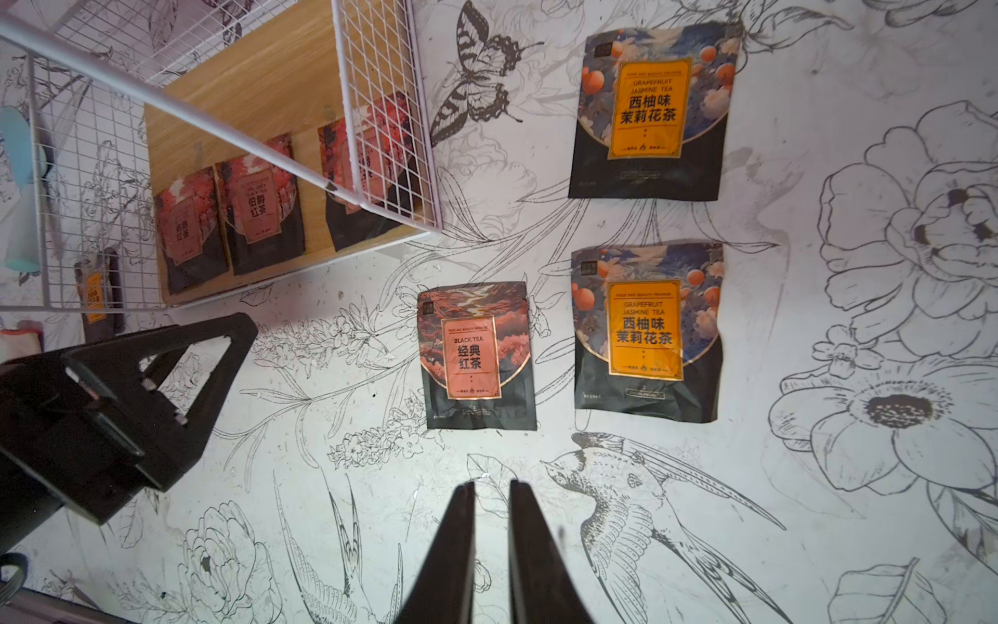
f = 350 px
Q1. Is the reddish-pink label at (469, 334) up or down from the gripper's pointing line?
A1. down

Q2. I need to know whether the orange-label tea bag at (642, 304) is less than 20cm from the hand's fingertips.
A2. yes

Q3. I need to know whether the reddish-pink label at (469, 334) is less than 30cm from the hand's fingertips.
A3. yes

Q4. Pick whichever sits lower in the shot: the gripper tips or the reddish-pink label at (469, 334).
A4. the gripper tips

